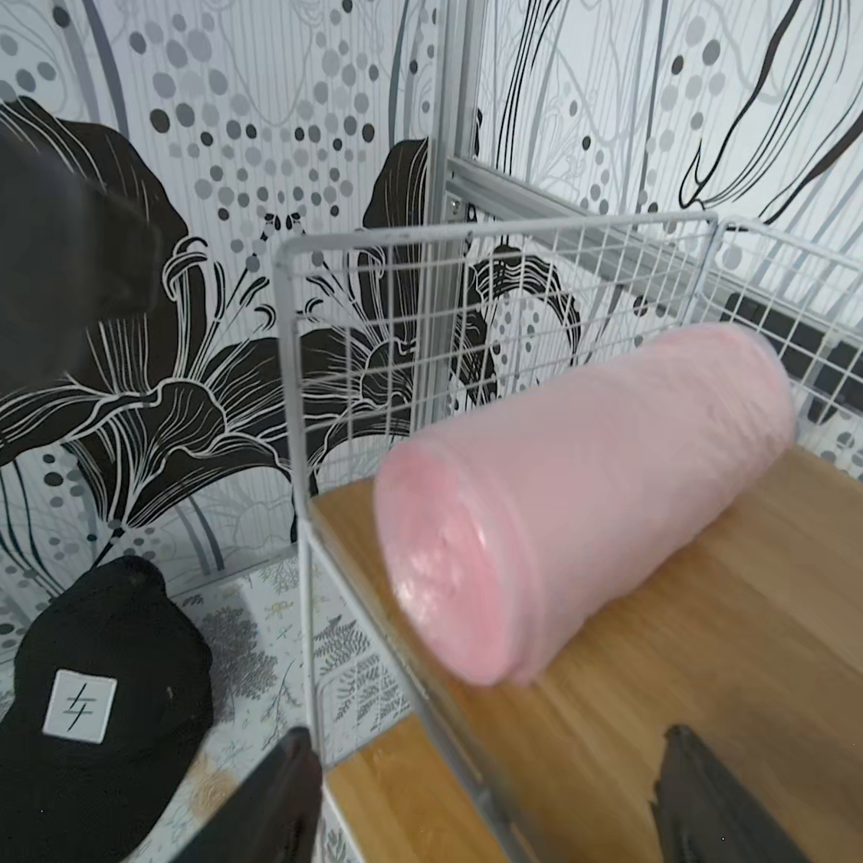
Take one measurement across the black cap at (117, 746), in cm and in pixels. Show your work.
Real size ≈ 15.2 cm
Opposite edges: (14, 699), (183, 776)
Apparent size = √((183 − 14)² + (776 − 699)²) = 186 px
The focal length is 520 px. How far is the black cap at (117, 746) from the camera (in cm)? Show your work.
Distance from the camera = focal length × real size / apparent size = 520 × 15.2 / 186 = 42.5 cm
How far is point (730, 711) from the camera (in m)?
0.121
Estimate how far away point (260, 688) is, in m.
0.525
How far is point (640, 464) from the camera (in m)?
0.118
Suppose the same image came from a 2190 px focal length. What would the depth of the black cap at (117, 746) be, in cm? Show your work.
Distance from the camera = focal length × real size / apparent size = 2190 × 15.2 / 186 = 179.0 cm
